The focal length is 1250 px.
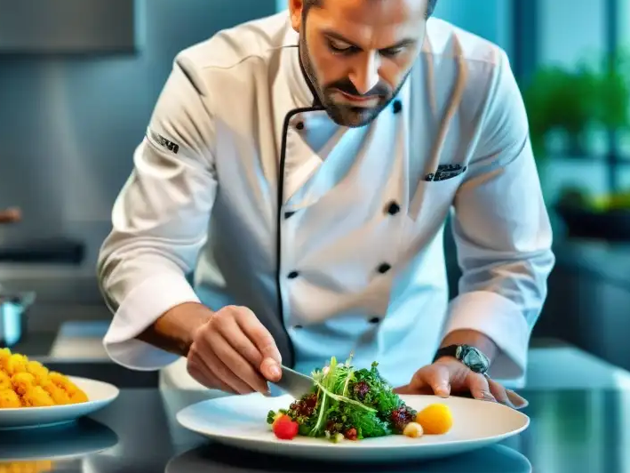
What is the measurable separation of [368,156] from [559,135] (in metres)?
2.73

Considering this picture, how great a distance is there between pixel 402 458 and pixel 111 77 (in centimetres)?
295

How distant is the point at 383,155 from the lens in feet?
6.96

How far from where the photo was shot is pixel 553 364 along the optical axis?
2438 mm

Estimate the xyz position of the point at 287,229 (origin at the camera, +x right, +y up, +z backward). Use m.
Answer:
(-0.05, 0.01, -2.14)

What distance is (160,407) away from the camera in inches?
70.8

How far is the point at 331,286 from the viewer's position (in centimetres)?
218

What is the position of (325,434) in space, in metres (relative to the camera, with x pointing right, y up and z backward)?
(0.01, -0.23, -1.48)

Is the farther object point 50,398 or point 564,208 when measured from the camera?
point 564,208

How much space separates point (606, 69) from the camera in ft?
14.8

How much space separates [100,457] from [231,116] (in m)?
0.79

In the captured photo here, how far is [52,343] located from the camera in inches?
111

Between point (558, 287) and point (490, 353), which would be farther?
point (558, 287)

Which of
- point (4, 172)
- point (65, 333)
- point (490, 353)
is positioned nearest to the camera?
point (490, 353)

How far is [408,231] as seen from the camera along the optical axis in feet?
7.15

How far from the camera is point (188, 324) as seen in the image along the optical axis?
1796 millimetres

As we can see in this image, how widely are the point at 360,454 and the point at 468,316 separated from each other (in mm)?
676

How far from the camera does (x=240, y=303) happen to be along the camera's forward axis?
2.29 m

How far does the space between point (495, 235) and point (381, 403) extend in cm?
74

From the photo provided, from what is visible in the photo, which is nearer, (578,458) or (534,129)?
(578,458)

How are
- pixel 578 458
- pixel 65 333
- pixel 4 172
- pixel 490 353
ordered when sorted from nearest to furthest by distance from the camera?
pixel 578 458 < pixel 490 353 < pixel 65 333 < pixel 4 172

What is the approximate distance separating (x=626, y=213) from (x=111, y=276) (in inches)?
100

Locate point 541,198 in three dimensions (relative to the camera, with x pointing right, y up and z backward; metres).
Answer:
(0.40, 0.07, -2.20)
